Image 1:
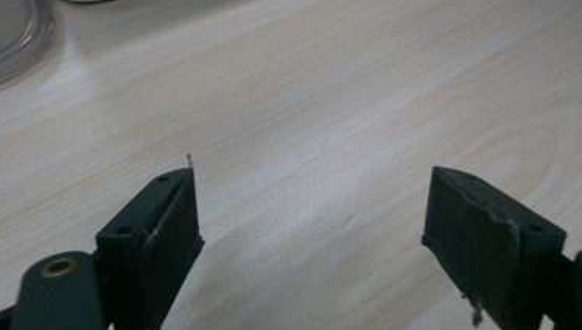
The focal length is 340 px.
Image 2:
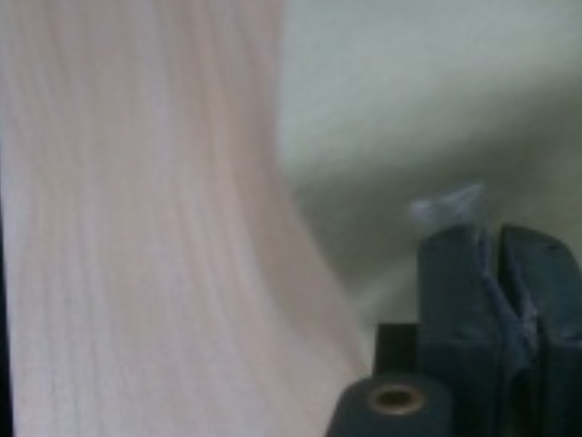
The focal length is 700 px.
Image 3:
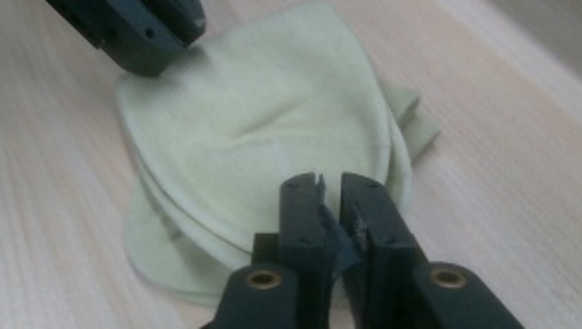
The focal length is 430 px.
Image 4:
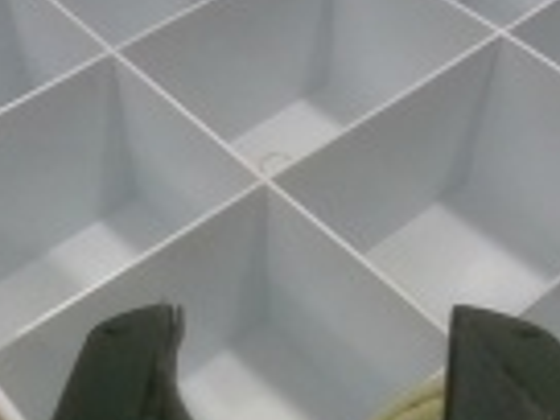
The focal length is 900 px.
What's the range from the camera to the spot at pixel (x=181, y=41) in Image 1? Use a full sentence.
The depth of the spot at pixel (x=181, y=41) in Image 1 is 16.8 centimeters.
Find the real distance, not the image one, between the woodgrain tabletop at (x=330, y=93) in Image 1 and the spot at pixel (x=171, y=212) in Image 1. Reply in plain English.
Straight-line distance, the woodgrain tabletop at (x=330, y=93) in Image 1 to the spot at pixel (x=171, y=212) in Image 1: 10.3 centimeters.
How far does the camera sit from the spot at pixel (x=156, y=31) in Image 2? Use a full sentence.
From where the picture was taken, the spot at pixel (x=156, y=31) in Image 2 is about 18.4 centimeters away.
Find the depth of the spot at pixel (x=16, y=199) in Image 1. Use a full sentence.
The z-distance from the camera to the spot at pixel (x=16, y=199) in Image 1 is 12.3 centimeters.
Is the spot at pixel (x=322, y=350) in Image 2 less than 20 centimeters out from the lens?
yes
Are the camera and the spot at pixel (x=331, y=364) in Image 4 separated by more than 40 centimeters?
no
